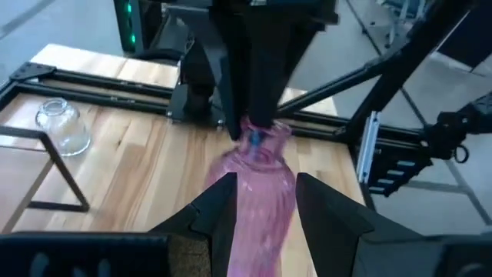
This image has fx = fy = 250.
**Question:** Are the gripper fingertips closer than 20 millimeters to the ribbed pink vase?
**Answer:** no

